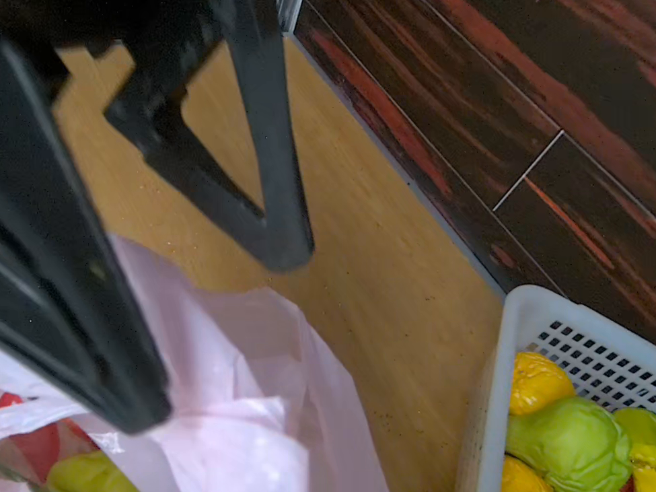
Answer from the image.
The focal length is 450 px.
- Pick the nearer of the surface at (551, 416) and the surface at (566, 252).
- the surface at (551, 416)
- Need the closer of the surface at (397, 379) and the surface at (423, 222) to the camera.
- the surface at (397, 379)
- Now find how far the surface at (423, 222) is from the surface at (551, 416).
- approx. 28.6 centimetres
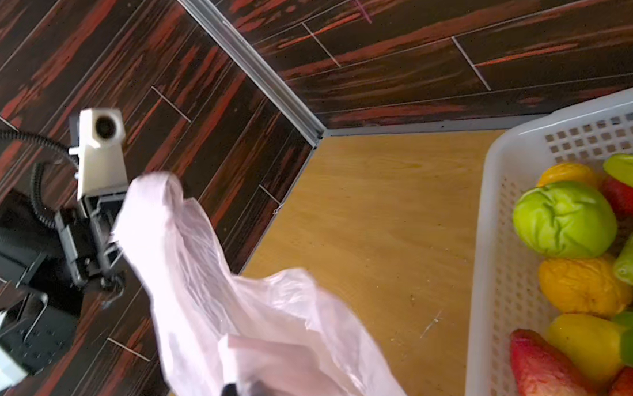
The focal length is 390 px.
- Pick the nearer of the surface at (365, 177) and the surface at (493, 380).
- the surface at (493, 380)
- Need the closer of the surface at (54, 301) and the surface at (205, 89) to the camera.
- the surface at (54, 301)
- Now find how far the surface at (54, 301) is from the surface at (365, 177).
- approx. 56.3 centimetres
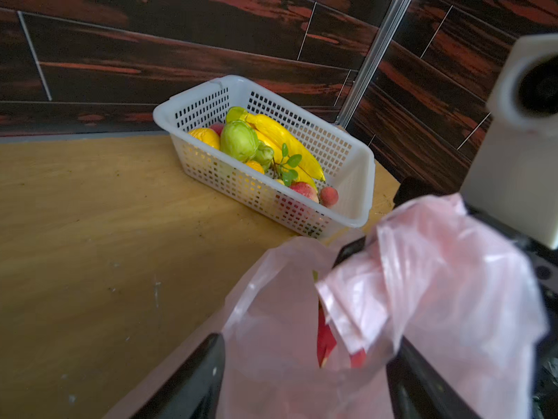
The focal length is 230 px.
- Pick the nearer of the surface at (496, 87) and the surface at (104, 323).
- the surface at (496, 87)
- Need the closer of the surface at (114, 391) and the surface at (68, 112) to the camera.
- the surface at (114, 391)
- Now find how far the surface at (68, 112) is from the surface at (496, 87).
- approx. 55.2 centimetres
